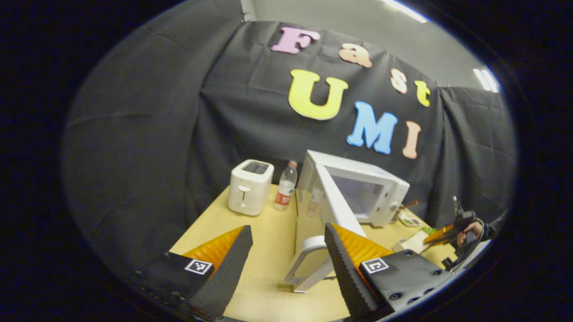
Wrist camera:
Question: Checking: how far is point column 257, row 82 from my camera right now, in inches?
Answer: The depth is 30.0 in.

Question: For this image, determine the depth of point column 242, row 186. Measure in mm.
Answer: It's roughly 487 mm from the lens.

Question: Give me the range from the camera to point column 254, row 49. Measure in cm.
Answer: The depth is 71.8 cm.

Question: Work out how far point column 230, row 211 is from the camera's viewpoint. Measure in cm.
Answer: Somewhere near 51.9 cm.

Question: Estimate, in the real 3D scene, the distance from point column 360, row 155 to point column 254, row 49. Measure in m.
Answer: Somewhere around 1.041 m.

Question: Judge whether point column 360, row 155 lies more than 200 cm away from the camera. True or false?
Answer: False

